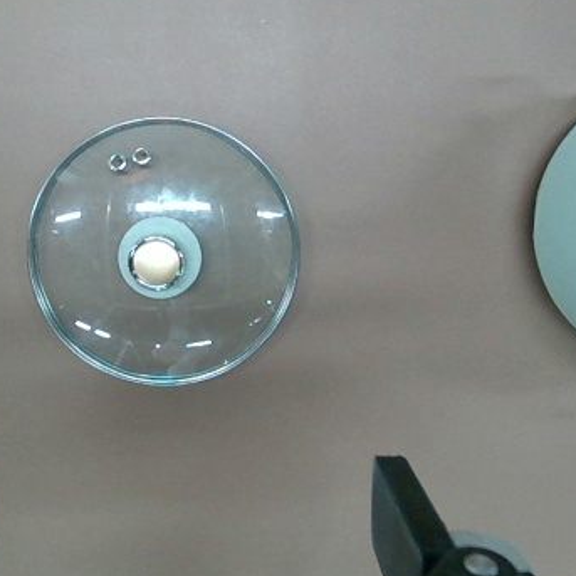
The lid at (163, 244) is located 363 mm from the end effector's fingertips.
